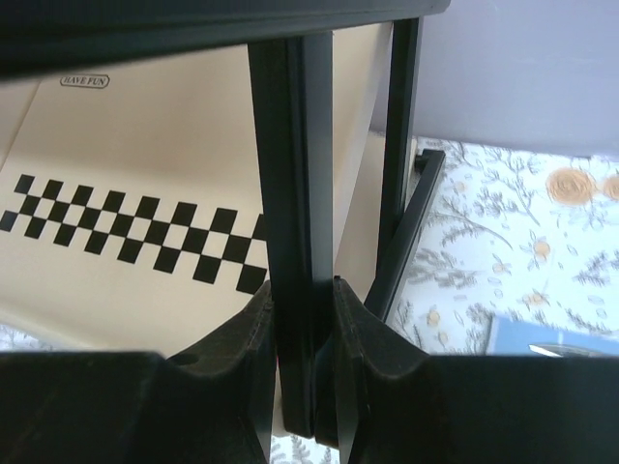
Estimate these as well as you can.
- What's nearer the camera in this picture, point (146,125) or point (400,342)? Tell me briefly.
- Point (400,342) is closest.
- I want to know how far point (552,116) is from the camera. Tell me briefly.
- Roughly 12.9 in.
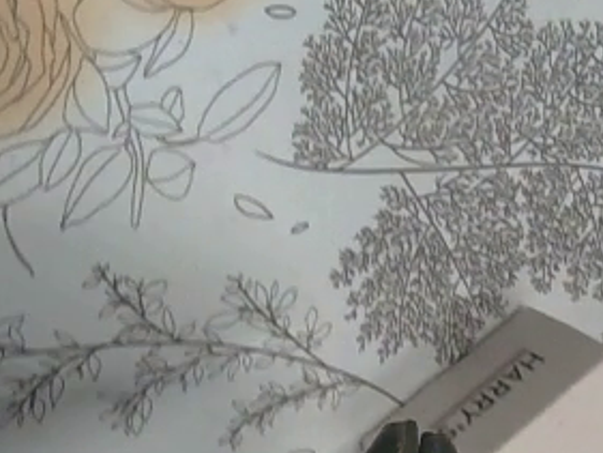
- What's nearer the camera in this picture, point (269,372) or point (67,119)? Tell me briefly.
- Point (67,119) is closest.
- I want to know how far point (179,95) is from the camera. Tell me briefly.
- Roughly 6.4 in.
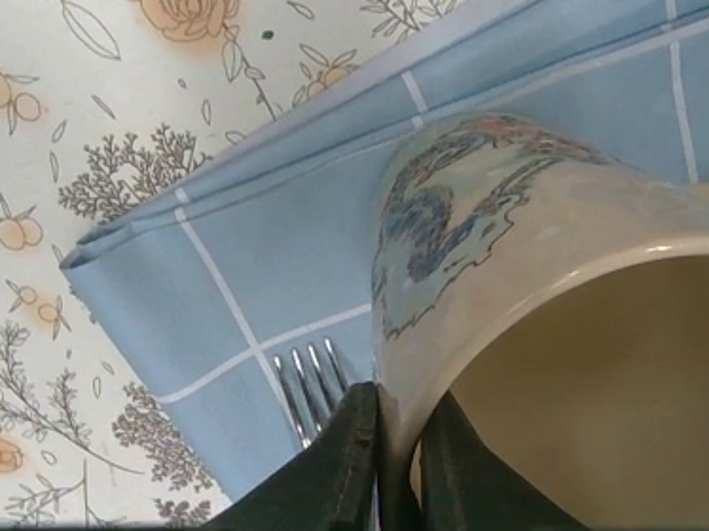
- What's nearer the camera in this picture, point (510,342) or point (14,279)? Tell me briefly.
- Point (510,342) is closest.
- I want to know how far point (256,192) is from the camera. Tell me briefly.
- Roughly 9.6 in.
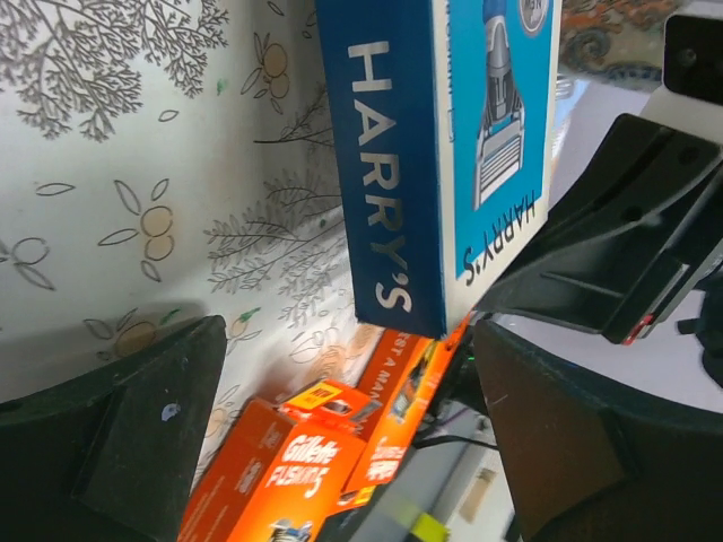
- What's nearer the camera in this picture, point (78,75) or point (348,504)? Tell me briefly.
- Point (78,75) is closest.
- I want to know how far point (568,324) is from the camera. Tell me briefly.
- Roughly 8.7 in.
